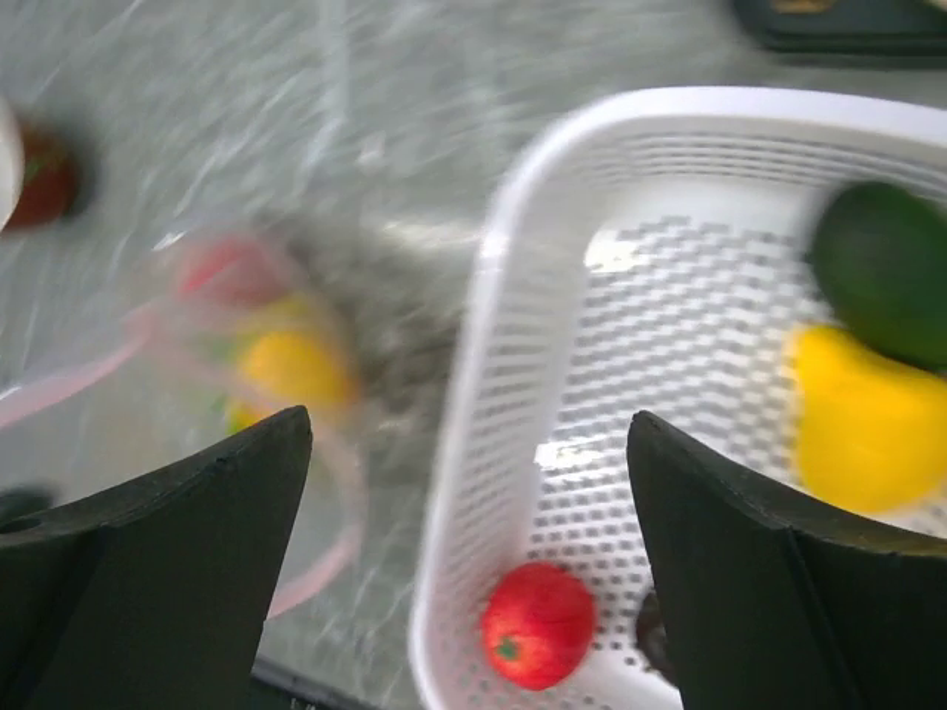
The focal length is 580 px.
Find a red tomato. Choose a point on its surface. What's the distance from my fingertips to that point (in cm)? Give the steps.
Where the fingertips would meet: pixel (464, 424), depth: about 14.9 cm
Red tomato: pixel (537, 624), depth: about 31.4 cm
Ahead = object depth - fingertip depth = 31.4 - 14.9 = 16.5 cm
Right of the fingertips: about 3.4 cm
Down from the fingertips: about 13.0 cm
Straight-line distance = sqrt(ahead^2 + right^2 + down^2) = sqrt(16.5^2 + 3.4^2 + 13.0^2) = 21.3 cm
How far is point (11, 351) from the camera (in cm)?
59.0
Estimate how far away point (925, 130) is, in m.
0.205
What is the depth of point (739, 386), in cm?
31.6
